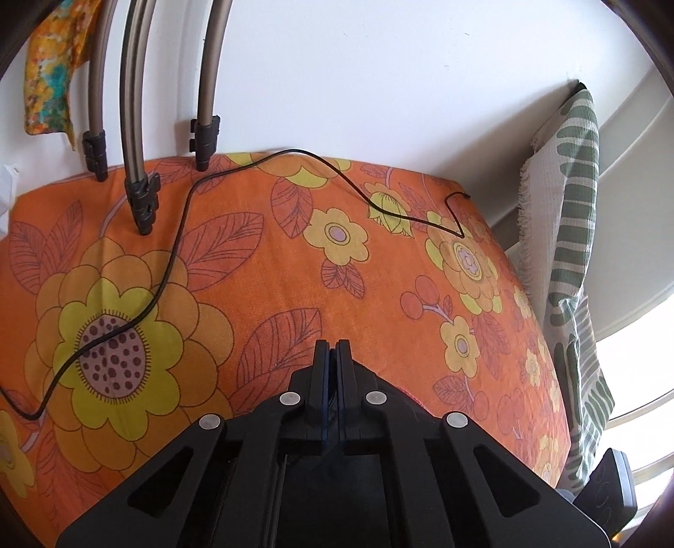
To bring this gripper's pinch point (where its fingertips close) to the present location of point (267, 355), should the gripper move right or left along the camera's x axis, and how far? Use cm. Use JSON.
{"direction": "left", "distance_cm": 4.3}

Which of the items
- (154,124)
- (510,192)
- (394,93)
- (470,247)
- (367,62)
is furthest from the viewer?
(510,192)

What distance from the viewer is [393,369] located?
0.202m

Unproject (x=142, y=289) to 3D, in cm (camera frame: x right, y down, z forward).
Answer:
(-13.1, 0.6, 14.4)

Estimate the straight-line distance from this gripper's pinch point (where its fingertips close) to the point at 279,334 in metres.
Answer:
0.058

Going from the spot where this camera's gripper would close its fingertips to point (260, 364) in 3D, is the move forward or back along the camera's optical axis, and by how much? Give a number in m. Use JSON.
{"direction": "forward", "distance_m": 0.029}

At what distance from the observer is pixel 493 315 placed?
30.7cm

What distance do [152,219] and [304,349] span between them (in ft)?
0.474

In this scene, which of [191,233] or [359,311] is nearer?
[191,233]

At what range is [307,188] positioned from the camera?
0.258 meters

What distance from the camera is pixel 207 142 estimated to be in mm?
184

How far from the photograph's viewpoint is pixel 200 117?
0.524ft

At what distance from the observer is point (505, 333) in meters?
0.306

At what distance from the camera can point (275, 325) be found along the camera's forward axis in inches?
6.98

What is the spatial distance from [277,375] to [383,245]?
0.559 ft

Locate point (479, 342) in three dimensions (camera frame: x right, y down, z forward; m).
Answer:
(0.175, 0.075, 0.267)

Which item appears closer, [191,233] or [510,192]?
[191,233]

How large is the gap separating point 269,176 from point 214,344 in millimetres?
173

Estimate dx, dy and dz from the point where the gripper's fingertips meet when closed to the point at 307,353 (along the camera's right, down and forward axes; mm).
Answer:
(-17, 17, 47)

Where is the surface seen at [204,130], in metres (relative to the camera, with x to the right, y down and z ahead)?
(-0.107, -0.126, 0.171)

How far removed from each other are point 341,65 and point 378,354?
268mm

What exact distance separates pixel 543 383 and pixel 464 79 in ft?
1.594

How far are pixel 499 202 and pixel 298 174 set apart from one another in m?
0.722

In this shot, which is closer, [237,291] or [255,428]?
[255,428]

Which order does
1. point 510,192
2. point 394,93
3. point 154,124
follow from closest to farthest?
point 154,124
point 394,93
point 510,192

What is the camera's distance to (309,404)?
0.078m

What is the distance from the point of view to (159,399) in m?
0.120
